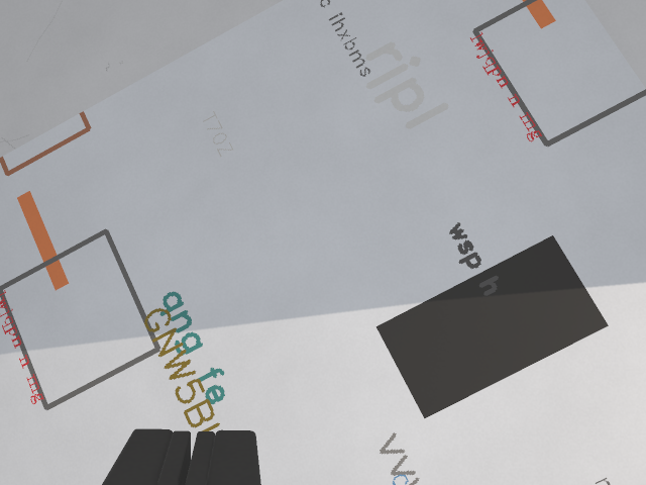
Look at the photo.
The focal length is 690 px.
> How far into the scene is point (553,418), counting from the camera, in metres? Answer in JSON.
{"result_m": 0.21}
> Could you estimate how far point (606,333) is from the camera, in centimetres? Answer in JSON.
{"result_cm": 22}
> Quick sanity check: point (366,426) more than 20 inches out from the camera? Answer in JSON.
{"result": false}
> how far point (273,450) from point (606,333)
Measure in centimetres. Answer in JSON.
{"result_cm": 11}
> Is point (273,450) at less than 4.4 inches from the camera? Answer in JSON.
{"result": false}
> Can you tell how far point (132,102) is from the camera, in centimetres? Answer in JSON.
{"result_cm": 25}
